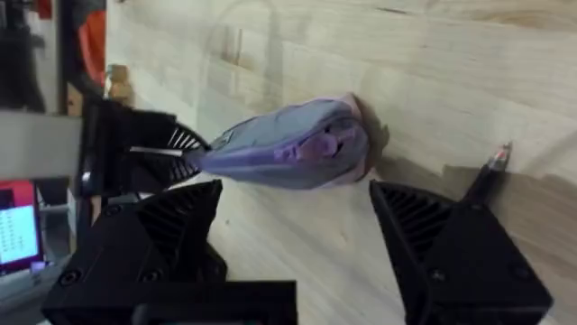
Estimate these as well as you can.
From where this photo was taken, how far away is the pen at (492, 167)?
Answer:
Looks like 225 mm.
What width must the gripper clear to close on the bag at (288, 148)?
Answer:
Probably around 75 mm.
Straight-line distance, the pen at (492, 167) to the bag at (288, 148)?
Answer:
Approximately 142 mm.
